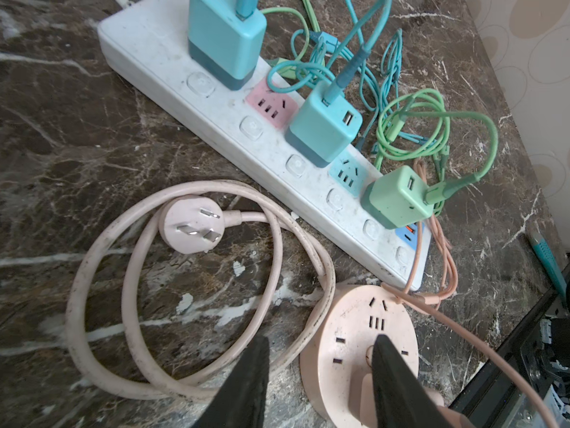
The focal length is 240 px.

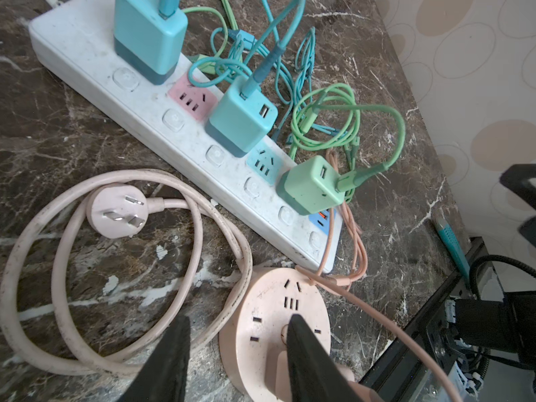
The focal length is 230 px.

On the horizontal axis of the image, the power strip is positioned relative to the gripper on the left.
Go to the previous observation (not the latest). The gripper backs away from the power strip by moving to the right.
